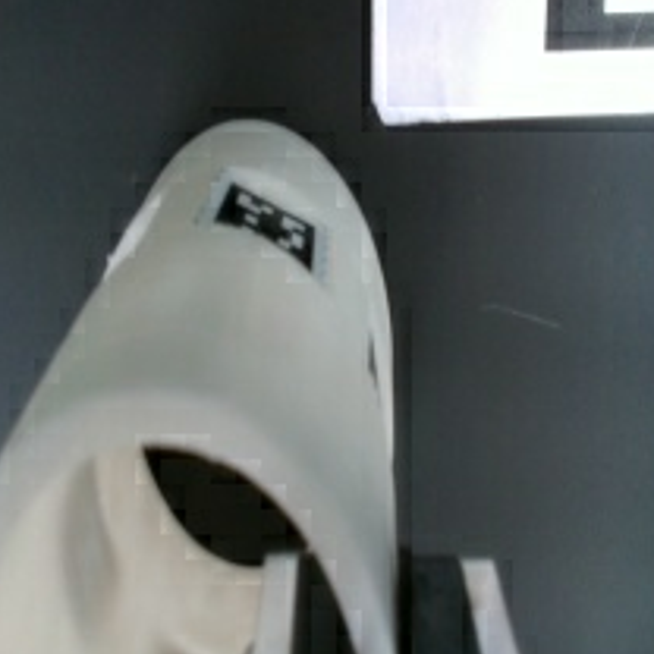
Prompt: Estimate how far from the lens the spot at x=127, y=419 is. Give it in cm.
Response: Roughly 7.6cm from the viewpoint.

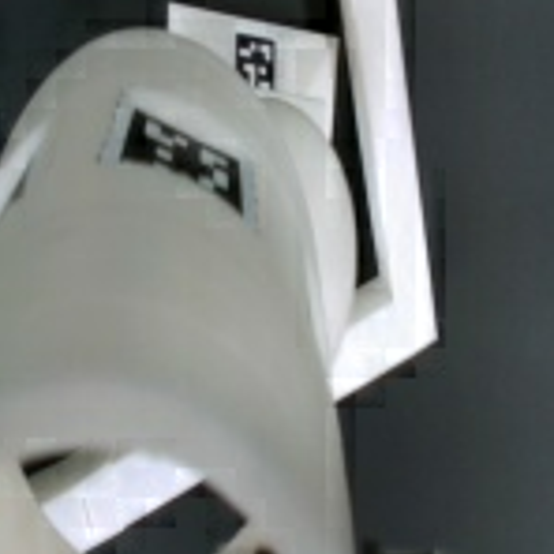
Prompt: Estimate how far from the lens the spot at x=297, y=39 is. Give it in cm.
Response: Roughly 29.9cm from the viewpoint.

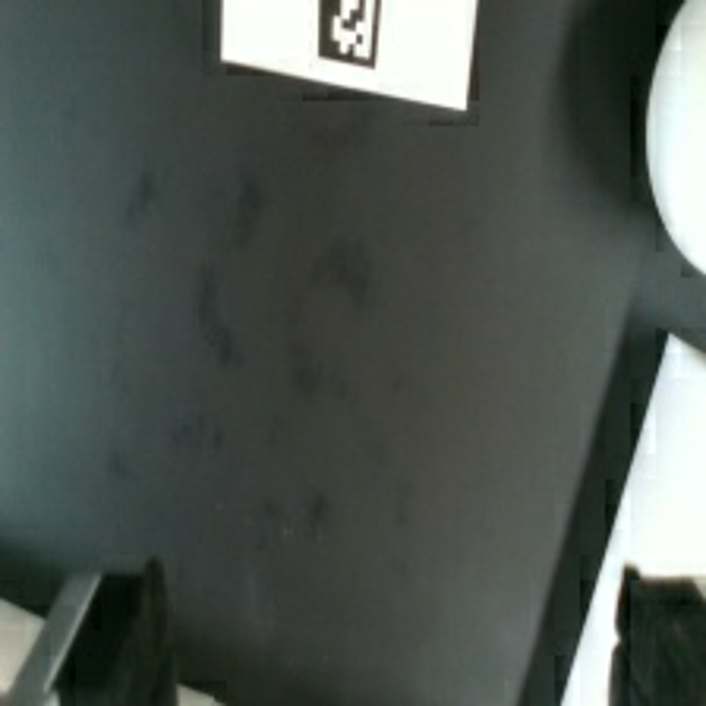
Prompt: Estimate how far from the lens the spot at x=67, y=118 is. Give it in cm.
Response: Roughly 18.3cm from the viewpoint.

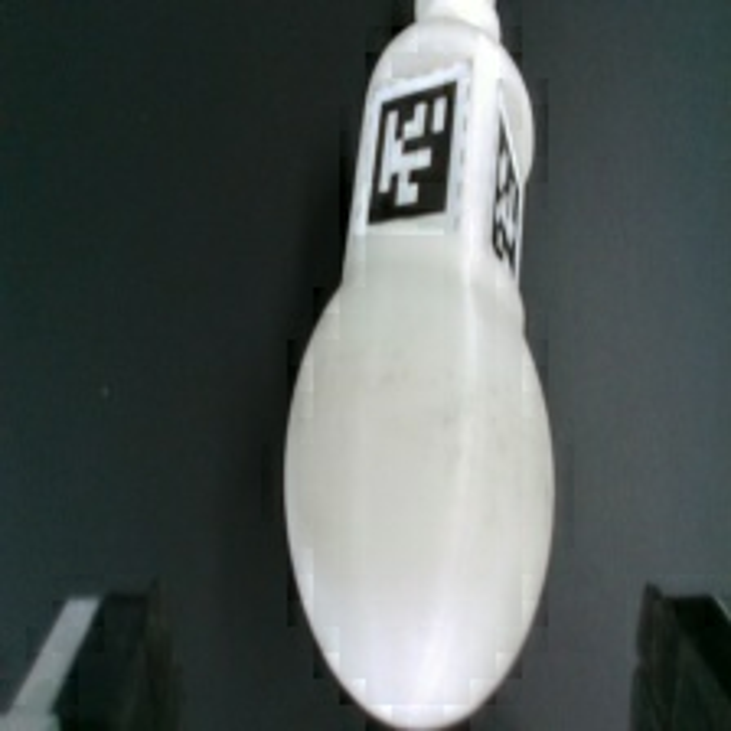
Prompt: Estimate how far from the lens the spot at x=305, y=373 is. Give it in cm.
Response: Roughly 10.8cm from the viewpoint.

